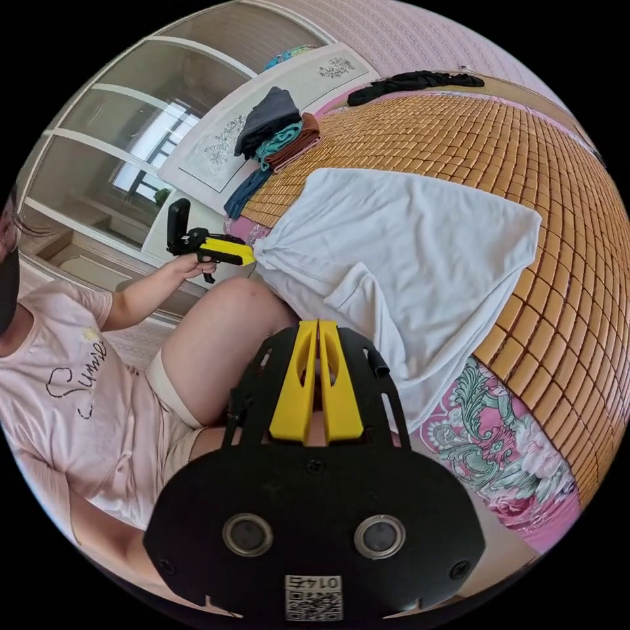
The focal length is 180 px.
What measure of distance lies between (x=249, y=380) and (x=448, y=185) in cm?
31.9

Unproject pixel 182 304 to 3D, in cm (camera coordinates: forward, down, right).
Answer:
(137.2, -15.1, -119.5)

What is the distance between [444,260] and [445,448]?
192mm

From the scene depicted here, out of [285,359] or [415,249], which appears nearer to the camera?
[285,359]

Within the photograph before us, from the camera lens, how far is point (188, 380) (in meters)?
0.28

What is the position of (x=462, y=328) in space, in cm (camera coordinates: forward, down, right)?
(12.6, 0.6, 12.4)

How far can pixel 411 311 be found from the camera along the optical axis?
0.17 metres

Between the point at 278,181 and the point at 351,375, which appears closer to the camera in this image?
the point at 351,375

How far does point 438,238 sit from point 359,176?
21.8 centimetres

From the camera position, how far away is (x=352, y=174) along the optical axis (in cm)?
29.1

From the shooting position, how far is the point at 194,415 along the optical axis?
27.6 cm

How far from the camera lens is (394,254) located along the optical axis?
0.20m

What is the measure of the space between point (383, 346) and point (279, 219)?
0.36m

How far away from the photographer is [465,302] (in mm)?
135

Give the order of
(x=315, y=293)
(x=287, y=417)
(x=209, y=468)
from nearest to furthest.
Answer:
(x=209, y=468) → (x=287, y=417) → (x=315, y=293)

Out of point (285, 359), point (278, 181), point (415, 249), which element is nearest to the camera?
point (285, 359)

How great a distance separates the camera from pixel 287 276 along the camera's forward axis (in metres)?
0.33

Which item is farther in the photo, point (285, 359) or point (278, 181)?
point (278, 181)

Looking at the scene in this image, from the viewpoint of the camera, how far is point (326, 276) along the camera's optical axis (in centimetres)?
26.2

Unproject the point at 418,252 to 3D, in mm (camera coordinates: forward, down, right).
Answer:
(181, -79, 115)

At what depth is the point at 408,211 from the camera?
0.20m

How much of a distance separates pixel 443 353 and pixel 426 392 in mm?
41

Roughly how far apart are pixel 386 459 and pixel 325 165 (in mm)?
559
